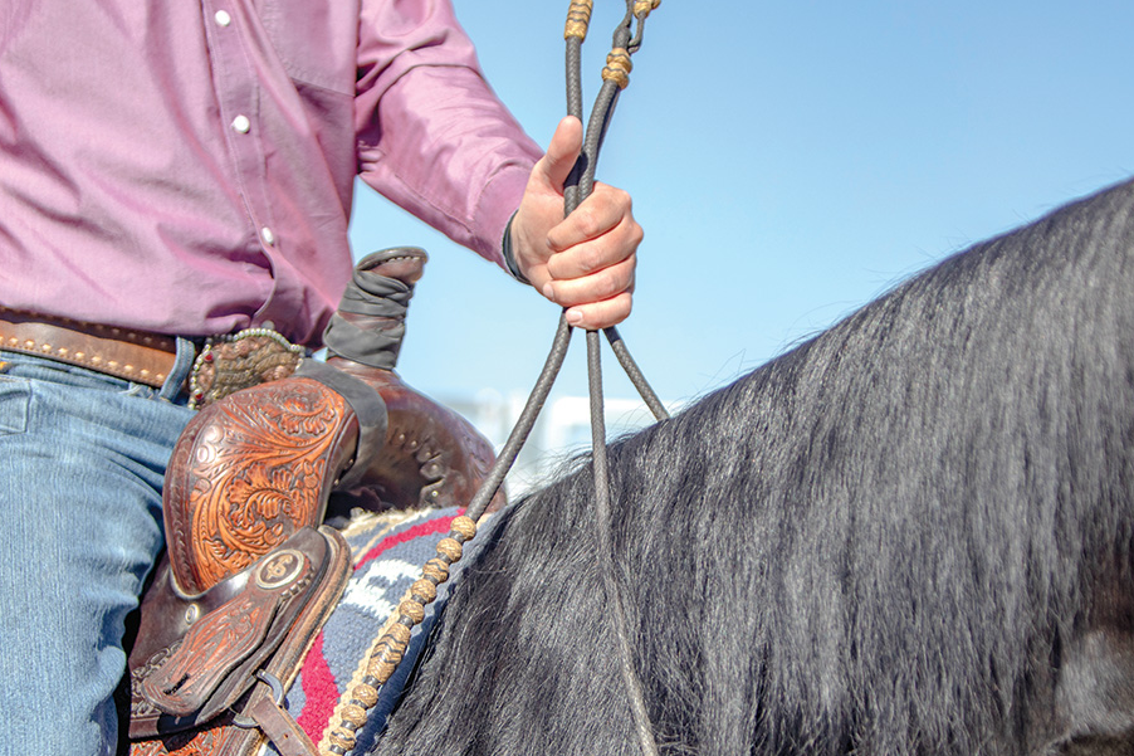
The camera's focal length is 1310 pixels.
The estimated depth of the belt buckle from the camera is 908mm.
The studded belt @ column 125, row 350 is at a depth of 861mm.
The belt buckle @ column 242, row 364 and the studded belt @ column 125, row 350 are 78mm apart.
